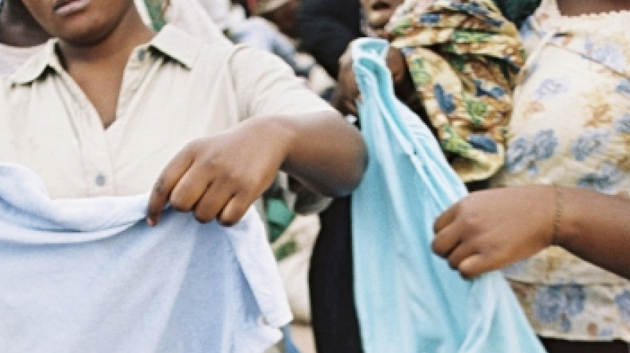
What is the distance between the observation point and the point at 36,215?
135cm

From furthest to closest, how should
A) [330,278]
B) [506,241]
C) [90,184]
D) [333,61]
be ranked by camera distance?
[333,61] > [330,278] > [90,184] > [506,241]

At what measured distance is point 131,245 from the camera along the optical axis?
4.57ft

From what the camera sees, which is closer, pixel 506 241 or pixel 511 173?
pixel 506 241

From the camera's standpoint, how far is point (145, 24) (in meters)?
1.78

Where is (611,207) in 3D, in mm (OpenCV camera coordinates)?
(422, 44, 1336)

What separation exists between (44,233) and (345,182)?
18.5 inches

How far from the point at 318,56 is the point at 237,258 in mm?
1619

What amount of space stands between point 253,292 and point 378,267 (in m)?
0.32

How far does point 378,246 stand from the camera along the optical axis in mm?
1632

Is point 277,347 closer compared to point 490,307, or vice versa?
point 490,307

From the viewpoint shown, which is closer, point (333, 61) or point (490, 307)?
point (490, 307)

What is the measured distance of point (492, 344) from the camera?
144 cm

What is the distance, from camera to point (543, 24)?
167 centimetres

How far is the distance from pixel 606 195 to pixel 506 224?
0.54 ft

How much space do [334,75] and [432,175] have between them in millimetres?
1460

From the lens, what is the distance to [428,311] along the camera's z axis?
1560mm

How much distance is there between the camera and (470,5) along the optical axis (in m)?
1.62

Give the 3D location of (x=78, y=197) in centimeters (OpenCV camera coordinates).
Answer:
(-39, 3, 154)

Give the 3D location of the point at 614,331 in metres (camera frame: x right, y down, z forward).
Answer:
(0.51, 0.26, 1.60)

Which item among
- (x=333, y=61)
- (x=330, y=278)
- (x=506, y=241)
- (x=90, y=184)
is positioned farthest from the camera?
(x=333, y=61)

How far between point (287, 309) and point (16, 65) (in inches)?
40.7

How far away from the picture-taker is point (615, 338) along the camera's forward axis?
1.61m
